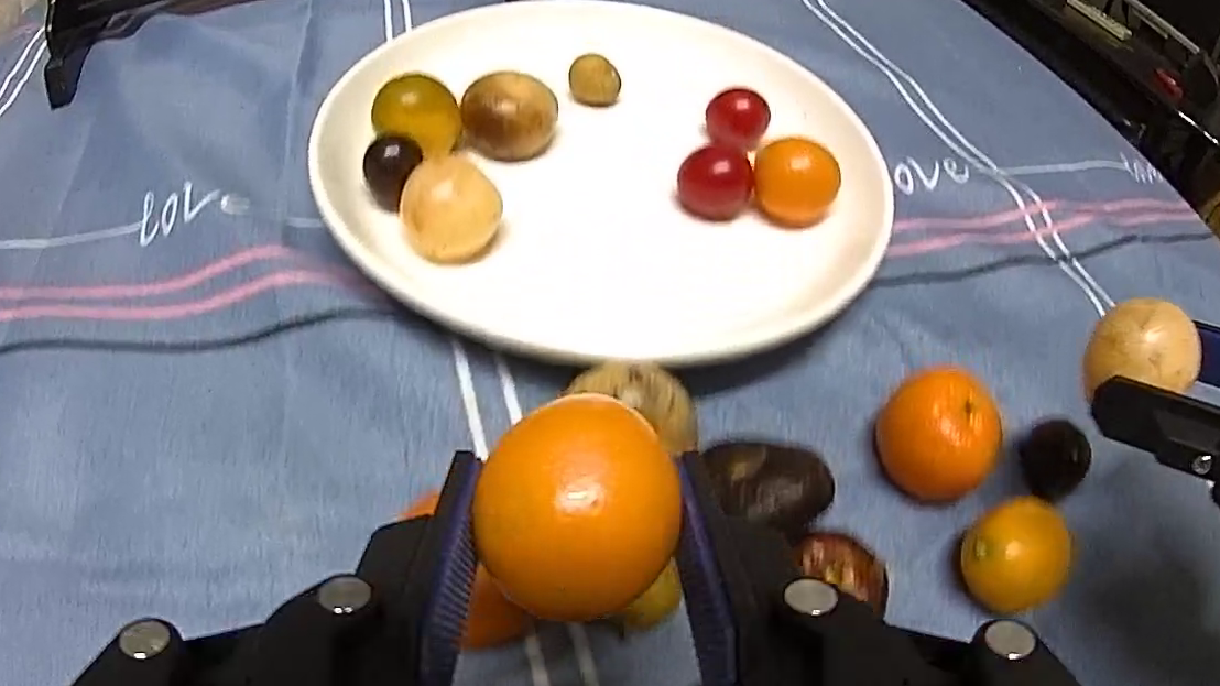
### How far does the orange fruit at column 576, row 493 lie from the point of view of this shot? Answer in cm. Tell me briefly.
Measured from the camera, the orange fruit at column 576, row 493 is 9.8 cm away.

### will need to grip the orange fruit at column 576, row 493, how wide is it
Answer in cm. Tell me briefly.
The real width of the orange fruit at column 576, row 493 is roughly 3.4 cm.

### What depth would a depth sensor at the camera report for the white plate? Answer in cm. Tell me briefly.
The distance between the lens and the white plate is 26.6 cm.

